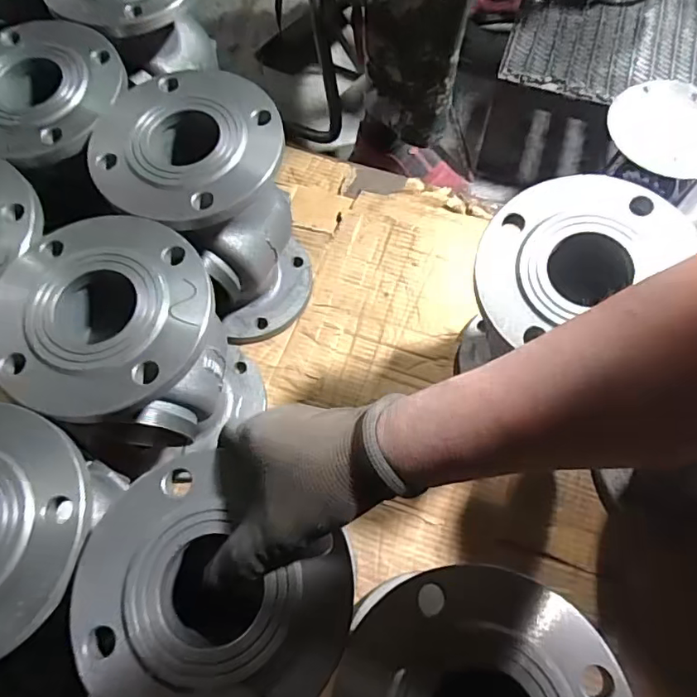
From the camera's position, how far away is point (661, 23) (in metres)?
0.871

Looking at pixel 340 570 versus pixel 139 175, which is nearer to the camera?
pixel 340 570

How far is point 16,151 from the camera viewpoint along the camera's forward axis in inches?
18.99

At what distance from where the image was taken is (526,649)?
31.5 cm

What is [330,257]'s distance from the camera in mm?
743

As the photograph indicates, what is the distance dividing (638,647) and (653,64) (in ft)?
2.745

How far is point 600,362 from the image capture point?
24.4cm

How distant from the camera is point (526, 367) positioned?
0.864 feet

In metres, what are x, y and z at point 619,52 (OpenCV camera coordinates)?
(0.433, -0.473, 0.839)

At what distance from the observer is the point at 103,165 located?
1.555 ft

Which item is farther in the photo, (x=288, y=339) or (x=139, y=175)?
(x=288, y=339)

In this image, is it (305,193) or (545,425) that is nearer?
(545,425)

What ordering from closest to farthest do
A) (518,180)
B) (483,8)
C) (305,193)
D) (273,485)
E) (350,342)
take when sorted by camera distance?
(273,485), (350,342), (305,193), (518,180), (483,8)

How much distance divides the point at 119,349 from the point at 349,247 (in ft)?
1.371

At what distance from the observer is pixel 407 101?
0.774m

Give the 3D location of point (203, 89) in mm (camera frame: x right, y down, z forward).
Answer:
(-136, -243, 493)

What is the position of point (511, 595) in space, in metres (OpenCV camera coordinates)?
(0.101, 0.153, 0.325)

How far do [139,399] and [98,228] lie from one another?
0.160m

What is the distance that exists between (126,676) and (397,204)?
0.652 meters

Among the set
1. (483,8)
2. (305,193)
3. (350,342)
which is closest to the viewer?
(350,342)

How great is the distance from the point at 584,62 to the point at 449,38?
29.6 centimetres

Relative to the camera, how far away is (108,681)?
0.310 metres

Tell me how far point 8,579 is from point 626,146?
81.2 cm
